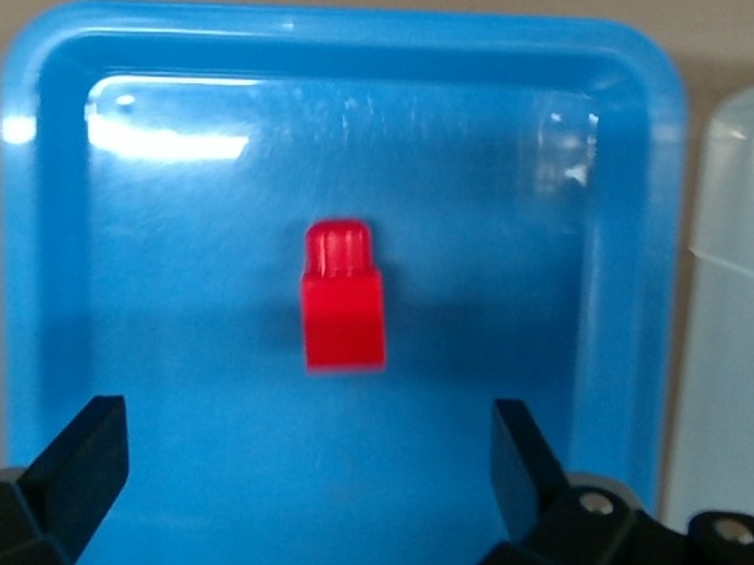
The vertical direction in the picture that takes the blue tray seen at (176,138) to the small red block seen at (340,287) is down.
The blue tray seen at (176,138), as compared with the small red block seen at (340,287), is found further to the left in the image.
